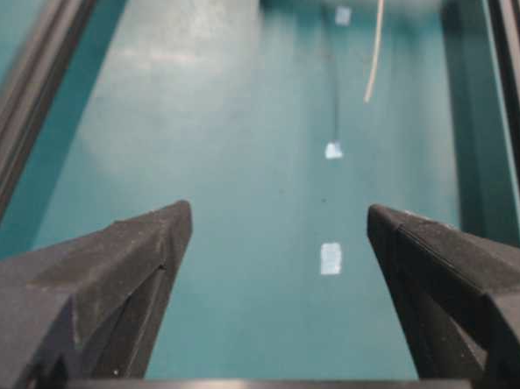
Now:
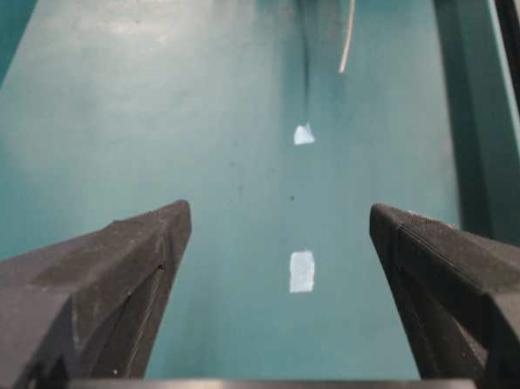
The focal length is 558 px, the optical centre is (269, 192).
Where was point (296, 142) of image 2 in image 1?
[327, 156]
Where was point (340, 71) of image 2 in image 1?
[366, 100]
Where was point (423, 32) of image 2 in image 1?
[435, 70]
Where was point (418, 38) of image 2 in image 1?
[430, 74]
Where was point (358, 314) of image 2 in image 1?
[374, 293]
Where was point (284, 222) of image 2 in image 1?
[316, 220]
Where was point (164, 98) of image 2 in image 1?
[219, 117]
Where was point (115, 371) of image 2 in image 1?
on the gripper
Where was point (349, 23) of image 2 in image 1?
[372, 60]
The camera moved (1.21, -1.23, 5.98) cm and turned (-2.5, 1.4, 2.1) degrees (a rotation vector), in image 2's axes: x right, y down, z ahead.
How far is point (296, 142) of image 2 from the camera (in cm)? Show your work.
Match in image 1: (327, 156)
Lens distortion: small
Corrected for the turn = (327, 156) rotated by (2.5, -1.4, -2.1) degrees = (312, 130)
Parallax in x = 312 - 296 = 16 px
Pixels from centre = 312 - 269 = 43 px
Depth = (focal length * move right - pixels from centre * move ahead) / parallax = (558 * 1.21 - 43 * 5.98) / 16 = (675.18 - 257.14) / 16 = 418.04 / 16 = 26.1 cm
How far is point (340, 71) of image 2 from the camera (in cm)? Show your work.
Match in image 1: (366, 100)
Lens distortion: small
Corrected for the turn = (366, 100) rotated by (2.5, -1.4, -2.1) degrees = (349, 72)
Parallax in x = 349 - 340 = 9 px, too small to triangulate
Depth by eye ≈ 29.5 cm
